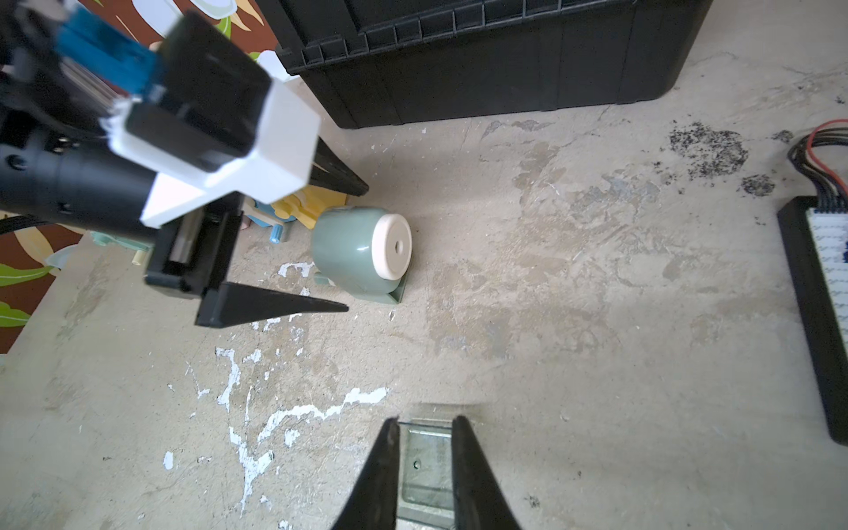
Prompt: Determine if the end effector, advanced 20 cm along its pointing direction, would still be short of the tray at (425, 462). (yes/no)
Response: no

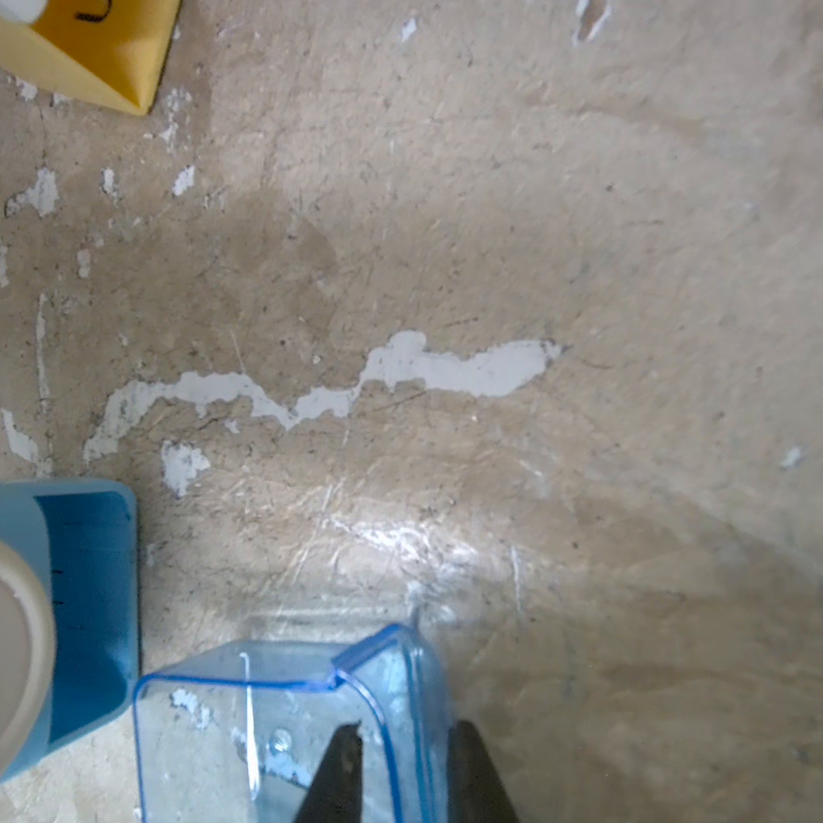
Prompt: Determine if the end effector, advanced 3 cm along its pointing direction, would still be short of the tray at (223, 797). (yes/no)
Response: no

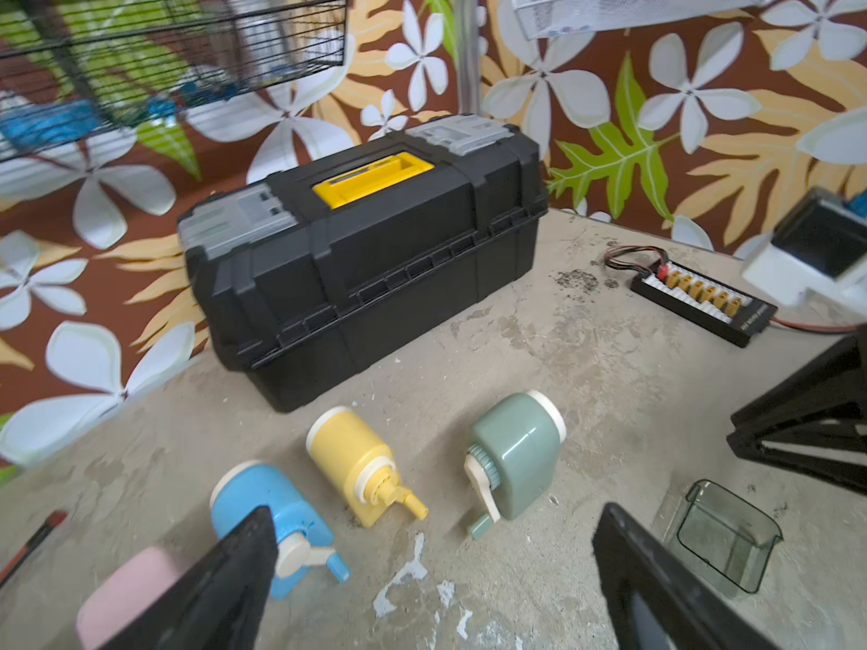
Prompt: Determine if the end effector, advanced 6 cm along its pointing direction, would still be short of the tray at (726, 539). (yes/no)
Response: yes

